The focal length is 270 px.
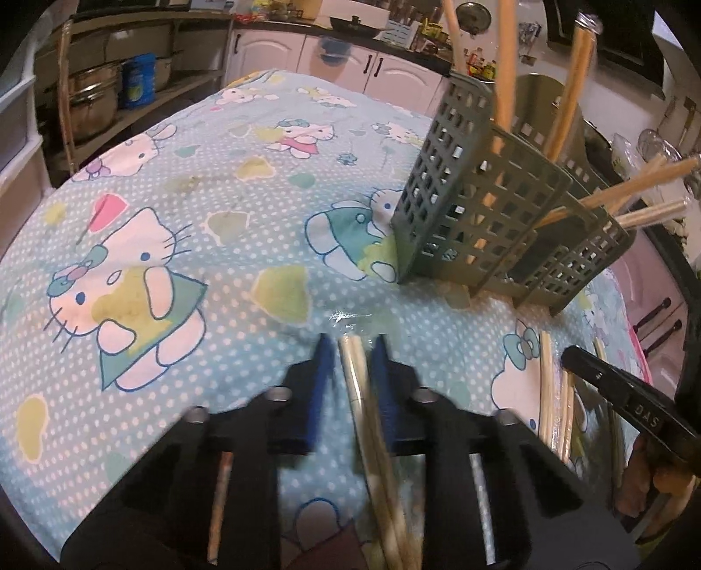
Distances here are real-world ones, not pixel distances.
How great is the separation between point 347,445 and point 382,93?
1676mm

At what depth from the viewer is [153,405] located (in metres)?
0.079

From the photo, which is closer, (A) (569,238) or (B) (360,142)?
(A) (569,238)

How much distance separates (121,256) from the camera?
4.44 inches

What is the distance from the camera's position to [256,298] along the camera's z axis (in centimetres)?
12.6

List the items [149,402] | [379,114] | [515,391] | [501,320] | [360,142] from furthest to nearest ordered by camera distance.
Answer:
[379,114] → [360,142] → [501,320] → [515,391] → [149,402]

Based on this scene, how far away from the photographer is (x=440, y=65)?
1.341 meters

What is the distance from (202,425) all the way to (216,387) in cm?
3.5

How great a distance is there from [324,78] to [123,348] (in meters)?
1.618

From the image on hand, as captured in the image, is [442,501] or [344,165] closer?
[442,501]

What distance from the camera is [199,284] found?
0.395 ft

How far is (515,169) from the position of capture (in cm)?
10.6

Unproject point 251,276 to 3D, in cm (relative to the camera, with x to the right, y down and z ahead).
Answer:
(-5.1, -0.1, 13.3)

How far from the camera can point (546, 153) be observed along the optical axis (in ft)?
0.386

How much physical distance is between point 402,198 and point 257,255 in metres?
0.114

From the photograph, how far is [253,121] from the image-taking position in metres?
0.260

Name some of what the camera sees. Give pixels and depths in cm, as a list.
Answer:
- tabletop (246,145): 21.8 cm

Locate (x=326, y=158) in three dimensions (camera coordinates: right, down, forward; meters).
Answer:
(-0.022, -0.113, 0.236)
